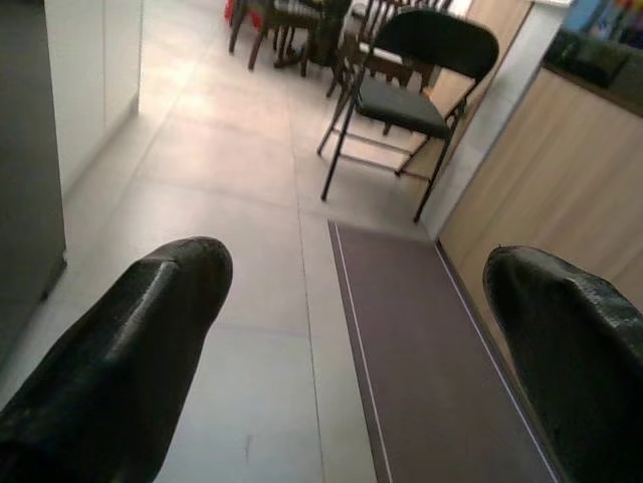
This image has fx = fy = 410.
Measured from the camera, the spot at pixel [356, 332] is 45 inches away.
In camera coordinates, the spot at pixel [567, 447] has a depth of 3 inches.
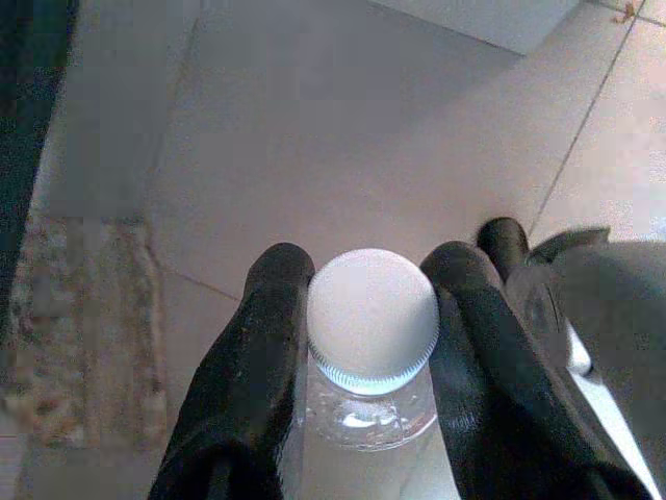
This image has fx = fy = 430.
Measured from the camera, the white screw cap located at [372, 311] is 3 inches away.
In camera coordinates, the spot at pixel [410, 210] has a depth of 24 inches.
